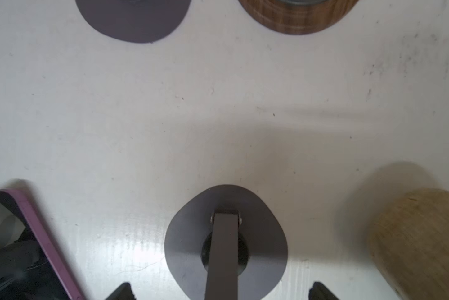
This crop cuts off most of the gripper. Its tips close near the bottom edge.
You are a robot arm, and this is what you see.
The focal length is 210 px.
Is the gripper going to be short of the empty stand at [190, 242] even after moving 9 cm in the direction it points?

No.

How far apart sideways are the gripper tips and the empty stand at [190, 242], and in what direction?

Around 2.0 cm left.

